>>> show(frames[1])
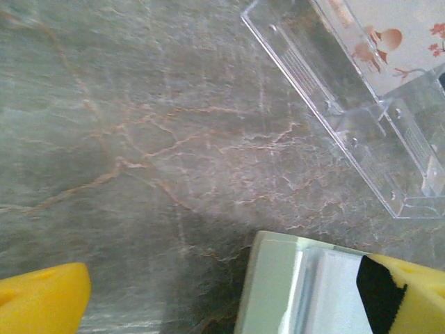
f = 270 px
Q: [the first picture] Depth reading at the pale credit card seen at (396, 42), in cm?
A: 15.0 cm
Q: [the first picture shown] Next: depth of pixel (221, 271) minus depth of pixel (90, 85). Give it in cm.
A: 2.8 cm
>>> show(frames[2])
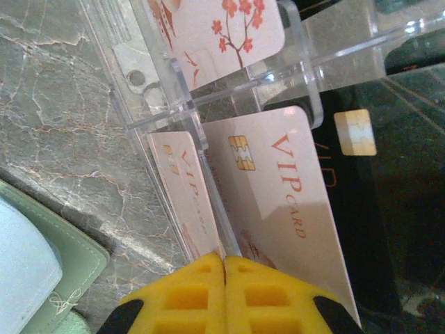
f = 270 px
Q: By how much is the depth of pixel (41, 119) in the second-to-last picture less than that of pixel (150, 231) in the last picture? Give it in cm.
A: 2.6 cm
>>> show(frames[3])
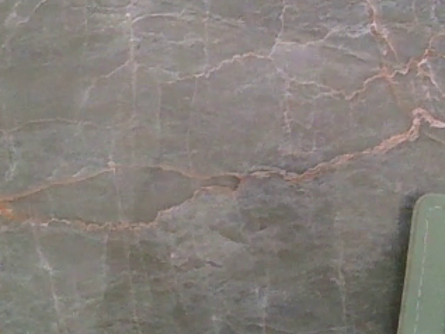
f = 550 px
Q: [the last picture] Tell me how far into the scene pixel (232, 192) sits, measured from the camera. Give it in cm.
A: 15.8 cm
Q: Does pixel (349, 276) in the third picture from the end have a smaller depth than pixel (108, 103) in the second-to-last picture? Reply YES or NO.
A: NO
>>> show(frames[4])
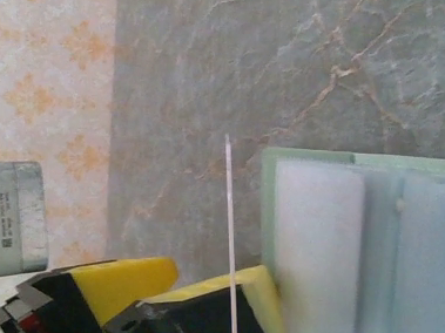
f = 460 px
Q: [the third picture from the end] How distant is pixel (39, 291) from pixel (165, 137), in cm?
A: 10.4 cm
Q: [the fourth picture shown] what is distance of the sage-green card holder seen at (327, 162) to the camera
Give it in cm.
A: 18.2 cm
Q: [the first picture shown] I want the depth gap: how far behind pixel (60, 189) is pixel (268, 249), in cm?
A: 3.5 cm
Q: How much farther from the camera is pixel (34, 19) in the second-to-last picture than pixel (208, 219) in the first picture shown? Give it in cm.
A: 2.2 cm
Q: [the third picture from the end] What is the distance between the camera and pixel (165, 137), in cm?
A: 9.4 cm
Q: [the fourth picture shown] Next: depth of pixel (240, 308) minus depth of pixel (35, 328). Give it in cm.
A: -2.4 cm
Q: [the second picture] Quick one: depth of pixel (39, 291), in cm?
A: 12.9 cm
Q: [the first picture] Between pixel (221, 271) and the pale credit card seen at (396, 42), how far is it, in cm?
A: 15.9 cm
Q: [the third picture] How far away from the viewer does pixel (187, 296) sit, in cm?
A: 15.8 cm
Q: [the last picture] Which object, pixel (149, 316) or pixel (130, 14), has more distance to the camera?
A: Pixel (130, 14)
